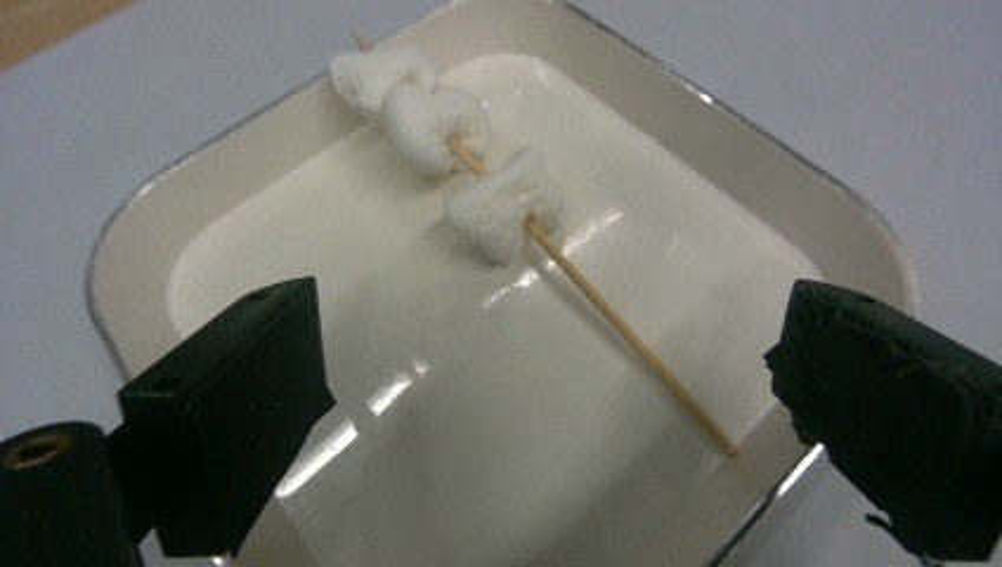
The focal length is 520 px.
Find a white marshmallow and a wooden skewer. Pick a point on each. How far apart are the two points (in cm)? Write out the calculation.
White marshmallow: pixel (516, 192), depth ≈ 13.1 cm
Wooden skewer: pixel (457, 147), depth ≈ 14.1 cm
Offset in the image plane ≈ 2.1 cm
Depth offset = 14.1 − 13.1 = 1.0 cm
Total distance = √(offset in the image plane² + depth offset²) = √(2.1² + 1.0²) = 2.3 cm
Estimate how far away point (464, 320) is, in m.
0.131
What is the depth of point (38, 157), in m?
0.170
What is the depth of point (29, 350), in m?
0.138
